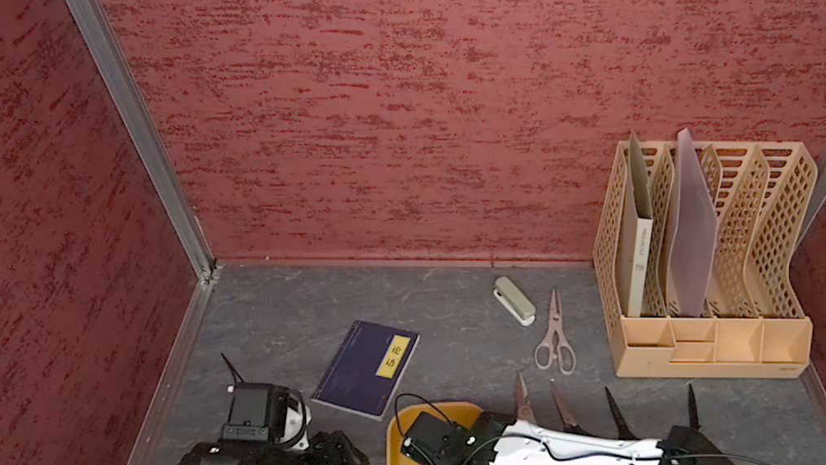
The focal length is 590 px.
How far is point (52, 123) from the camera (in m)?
0.813
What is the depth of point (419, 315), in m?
1.152
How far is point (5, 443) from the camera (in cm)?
72.9
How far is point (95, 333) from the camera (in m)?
0.906
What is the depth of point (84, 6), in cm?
85.0
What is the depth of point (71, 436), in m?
0.861
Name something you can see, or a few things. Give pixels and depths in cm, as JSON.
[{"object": "pink handled scissors", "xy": [556, 351], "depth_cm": 108.4}, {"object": "beige stapler", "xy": [505, 293], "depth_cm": 114.7}, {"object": "grey folder in organizer", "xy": [691, 248], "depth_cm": 104.7}, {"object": "white book in organizer", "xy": [640, 224], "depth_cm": 88.0}, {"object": "dark blue book", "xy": [362, 378], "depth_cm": 104.6}, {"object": "beige plastic file organizer", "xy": [693, 250], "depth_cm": 104.8}]
